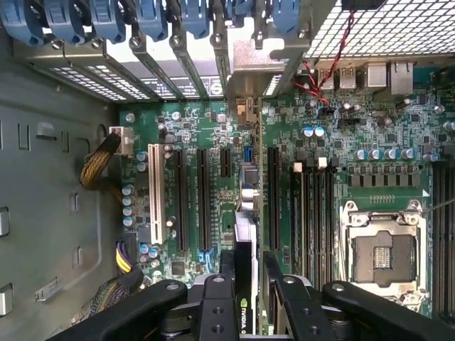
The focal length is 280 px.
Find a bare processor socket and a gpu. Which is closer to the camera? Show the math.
Bare processor socket: pixel (384, 249), depth ≈ 24.4 cm
Gpu: pixel (245, 238), depth ≈ 15.3 cm
Depths: 15.3 < 24.4
Answer: gpu
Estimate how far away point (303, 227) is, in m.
0.246
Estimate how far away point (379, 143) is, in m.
0.241
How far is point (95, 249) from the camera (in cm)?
21.8
